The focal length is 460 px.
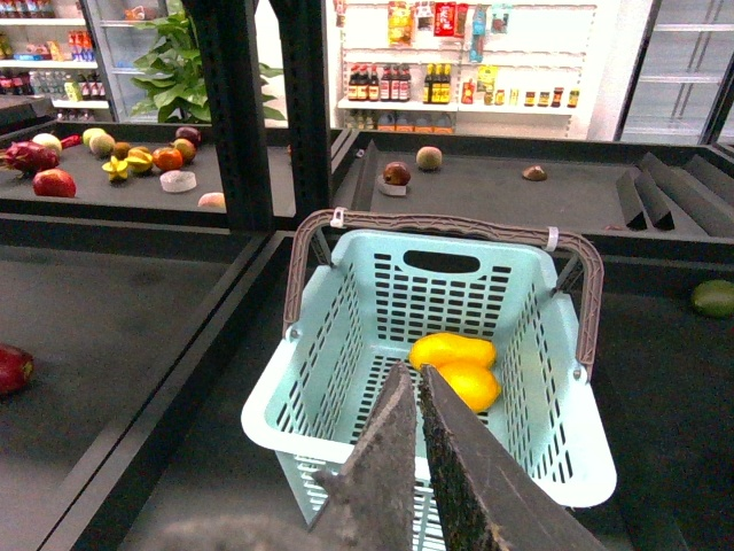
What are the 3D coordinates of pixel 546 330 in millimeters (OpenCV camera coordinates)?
(201, 54, 508)

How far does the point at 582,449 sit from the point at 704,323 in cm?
62.1

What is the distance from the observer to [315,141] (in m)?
0.878

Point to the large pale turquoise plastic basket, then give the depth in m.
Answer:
(343, 333), 0.607 m

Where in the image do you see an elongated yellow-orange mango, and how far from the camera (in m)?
(455, 350), 0.640 m

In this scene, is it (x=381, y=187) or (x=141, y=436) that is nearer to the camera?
(x=141, y=436)

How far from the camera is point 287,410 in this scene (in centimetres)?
43.0

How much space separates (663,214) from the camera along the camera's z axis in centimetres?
111.5

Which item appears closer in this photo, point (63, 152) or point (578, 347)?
point (578, 347)

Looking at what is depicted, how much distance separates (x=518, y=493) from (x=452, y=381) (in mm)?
546

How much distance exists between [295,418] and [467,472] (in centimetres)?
40.3

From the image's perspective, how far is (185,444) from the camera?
56.9 cm

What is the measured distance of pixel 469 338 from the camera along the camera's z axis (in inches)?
26.17

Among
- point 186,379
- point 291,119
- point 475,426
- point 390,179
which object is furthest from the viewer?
point 390,179

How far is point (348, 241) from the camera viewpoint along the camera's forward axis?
63.0 centimetres

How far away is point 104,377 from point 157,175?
3.255ft

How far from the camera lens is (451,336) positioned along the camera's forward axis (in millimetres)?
657

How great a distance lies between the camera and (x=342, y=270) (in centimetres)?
59.8

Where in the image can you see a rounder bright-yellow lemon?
[471,385]

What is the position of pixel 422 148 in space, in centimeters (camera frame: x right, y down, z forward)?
(18.5, -43.6, 150.2)
